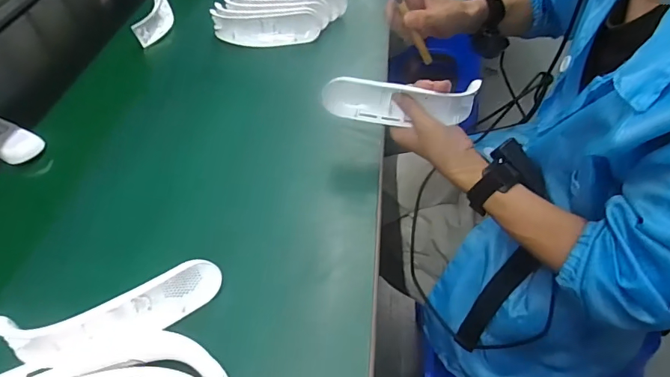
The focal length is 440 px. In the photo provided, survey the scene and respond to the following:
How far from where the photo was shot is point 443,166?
51.9cm

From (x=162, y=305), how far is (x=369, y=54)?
518 mm

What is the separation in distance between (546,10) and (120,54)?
727mm

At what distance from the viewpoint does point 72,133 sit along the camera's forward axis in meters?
0.648

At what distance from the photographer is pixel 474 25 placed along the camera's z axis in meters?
0.643

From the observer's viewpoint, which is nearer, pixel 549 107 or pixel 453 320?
pixel 549 107

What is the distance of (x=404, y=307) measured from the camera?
48.76 inches

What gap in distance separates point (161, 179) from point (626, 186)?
22.11 inches

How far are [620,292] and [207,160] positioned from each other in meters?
0.533

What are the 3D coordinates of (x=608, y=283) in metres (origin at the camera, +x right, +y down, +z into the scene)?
(0.265, 0.092, 0.428)

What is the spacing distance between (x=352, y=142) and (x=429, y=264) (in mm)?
246

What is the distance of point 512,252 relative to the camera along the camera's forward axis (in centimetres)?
61.4

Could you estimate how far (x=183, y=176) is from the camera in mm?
625

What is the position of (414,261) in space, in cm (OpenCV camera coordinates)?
(13.5, 12.3, 74.7)

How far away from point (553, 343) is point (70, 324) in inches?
22.74

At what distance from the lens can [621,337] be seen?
1.931ft

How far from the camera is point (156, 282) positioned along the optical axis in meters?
0.411

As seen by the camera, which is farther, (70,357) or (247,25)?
(247,25)

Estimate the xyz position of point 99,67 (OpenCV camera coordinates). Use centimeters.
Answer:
(-41.5, -21.4, 76.6)

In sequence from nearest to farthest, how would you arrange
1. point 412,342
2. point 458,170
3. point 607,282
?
1. point 607,282
2. point 458,170
3. point 412,342

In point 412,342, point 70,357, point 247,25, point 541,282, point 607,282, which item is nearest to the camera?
point 70,357

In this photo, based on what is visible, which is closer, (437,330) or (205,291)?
(205,291)

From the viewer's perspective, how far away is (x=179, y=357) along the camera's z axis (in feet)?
1.243
